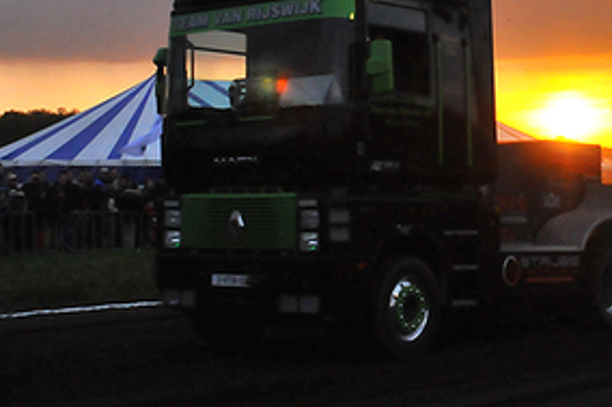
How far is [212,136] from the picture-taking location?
10.0m

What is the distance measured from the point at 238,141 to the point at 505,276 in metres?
2.72

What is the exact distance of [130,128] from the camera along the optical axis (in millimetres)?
29414

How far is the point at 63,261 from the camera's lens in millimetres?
20112

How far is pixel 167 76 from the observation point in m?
10.5

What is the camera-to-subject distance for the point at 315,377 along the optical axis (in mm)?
9116

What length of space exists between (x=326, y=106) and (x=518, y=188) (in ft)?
10.0

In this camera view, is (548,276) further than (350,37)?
Yes

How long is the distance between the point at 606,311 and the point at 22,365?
18.4 ft

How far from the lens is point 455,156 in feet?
33.1

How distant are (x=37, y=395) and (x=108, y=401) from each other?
589 millimetres

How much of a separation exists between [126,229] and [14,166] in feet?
20.9

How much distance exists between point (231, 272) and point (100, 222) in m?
13.4

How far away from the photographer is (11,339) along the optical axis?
1167 centimetres

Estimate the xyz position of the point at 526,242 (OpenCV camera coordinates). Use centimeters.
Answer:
(208, 37, 1124)

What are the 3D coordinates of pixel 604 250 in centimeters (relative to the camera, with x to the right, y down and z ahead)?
(296, 48, 1178)

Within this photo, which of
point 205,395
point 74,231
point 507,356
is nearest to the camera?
point 205,395

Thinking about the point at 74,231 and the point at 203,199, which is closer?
the point at 203,199

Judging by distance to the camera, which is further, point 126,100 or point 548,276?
point 126,100

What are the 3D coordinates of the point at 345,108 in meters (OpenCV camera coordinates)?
(0.31, -0.73, 9.26)

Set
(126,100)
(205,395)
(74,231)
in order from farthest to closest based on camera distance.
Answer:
(126,100) → (74,231) → (205,395)

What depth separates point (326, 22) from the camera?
9.42 m

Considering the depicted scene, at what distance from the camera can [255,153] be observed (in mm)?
9693
